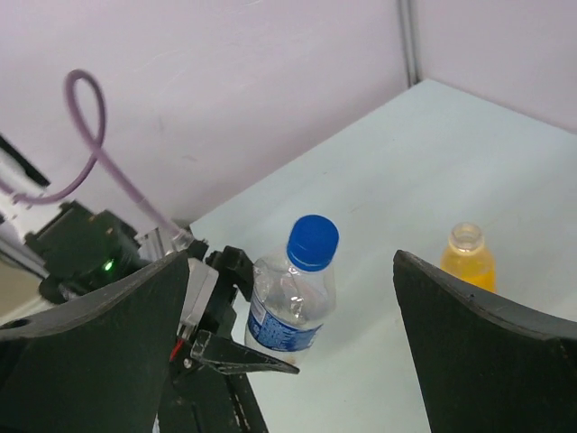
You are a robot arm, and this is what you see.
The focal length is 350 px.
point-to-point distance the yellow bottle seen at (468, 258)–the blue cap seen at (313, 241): 0.195 m
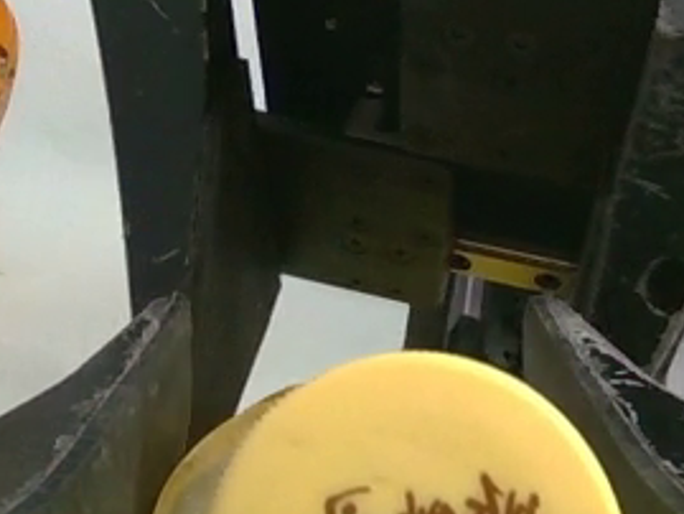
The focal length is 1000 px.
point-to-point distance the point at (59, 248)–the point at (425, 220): 0.348 m
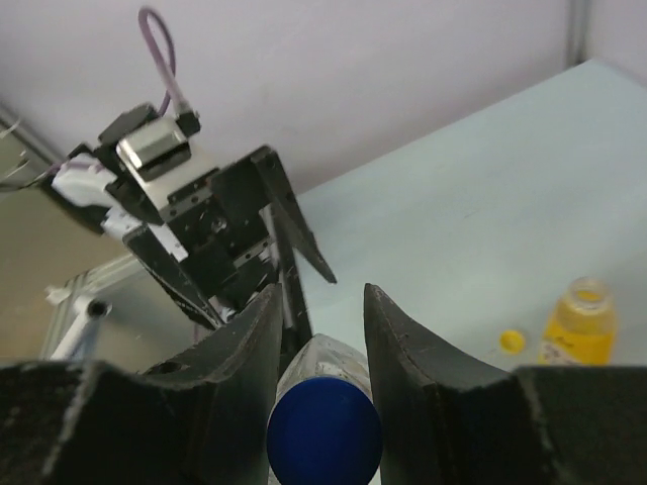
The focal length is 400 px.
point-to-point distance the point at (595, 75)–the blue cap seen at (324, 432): 0.922 m
